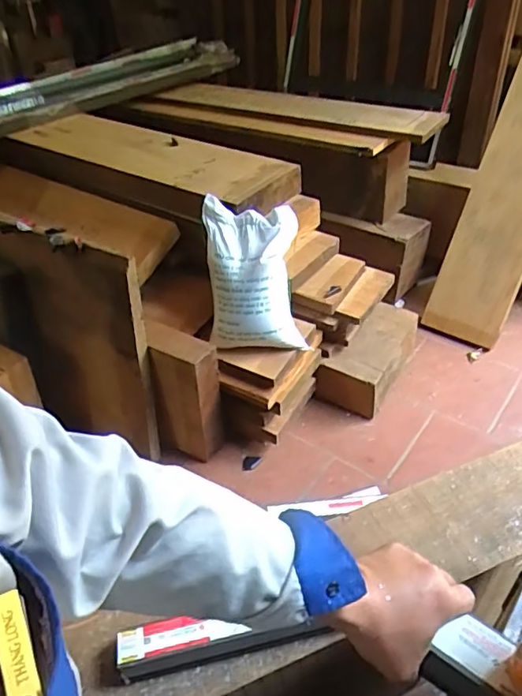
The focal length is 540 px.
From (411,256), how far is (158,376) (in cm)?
125.7

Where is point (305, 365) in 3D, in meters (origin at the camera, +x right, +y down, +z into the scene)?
(0.150, 0.060, 1.824)

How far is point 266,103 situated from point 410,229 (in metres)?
0.867

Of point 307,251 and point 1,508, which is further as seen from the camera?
point 307,251

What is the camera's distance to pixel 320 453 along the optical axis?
1956 mm

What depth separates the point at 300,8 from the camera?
252.2 cm

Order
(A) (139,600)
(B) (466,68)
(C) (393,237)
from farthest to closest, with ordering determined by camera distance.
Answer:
(B) (466,68)
(C) (393,237)
(A) (139,600)

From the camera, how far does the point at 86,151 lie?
6.880 feet

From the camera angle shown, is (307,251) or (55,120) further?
(55,120)

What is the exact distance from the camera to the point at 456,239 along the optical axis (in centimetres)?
224.5

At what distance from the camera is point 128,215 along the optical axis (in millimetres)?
2105

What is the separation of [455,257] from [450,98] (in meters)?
0.838

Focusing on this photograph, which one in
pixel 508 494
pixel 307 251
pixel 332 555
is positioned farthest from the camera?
pixel 307 251

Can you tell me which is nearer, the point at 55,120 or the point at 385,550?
the point at 385,550

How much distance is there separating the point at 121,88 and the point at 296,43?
0.836 meters

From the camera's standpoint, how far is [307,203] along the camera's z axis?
1924 millimetres

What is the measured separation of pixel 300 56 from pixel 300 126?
52.5cm

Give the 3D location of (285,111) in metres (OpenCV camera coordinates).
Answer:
(0.106, -1.006, 2.301)

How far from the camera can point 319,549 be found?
0.466 m

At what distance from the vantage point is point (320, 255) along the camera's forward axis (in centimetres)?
189.6

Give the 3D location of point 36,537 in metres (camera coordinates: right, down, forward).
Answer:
(-0.120, 0.102, 0.290)

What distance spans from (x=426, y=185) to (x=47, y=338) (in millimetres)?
1772

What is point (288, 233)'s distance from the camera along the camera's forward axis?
164.5 centimetres
